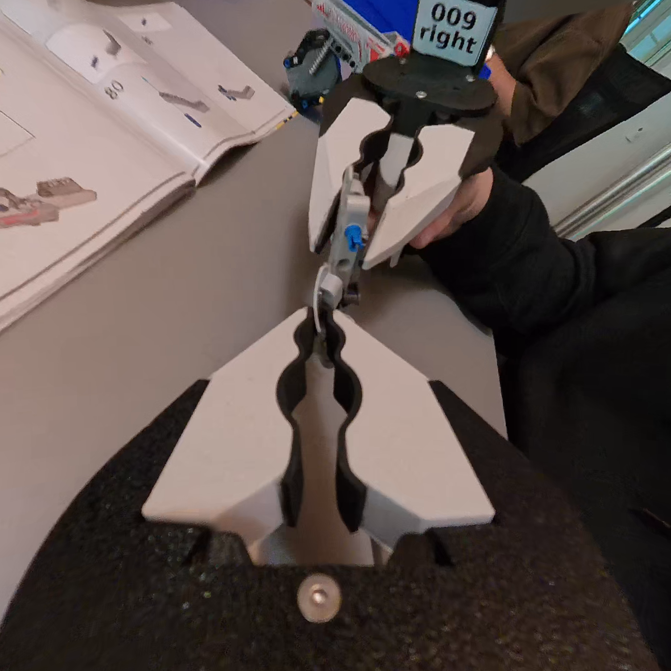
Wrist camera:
distance camera the spot at (551, 89)
Answer: 0.944 metres
How far back from the lens is the spot at (487, 36)?
Answer: 0.204 metres
Let me know the depth of the spot at (352, 456).
Answer: 0.074 metres
The spot at (319, 551) vs the spot at (199, 214): is the first one farther from the camera? Write 1 for yes and 0 for no.
Answer: 0
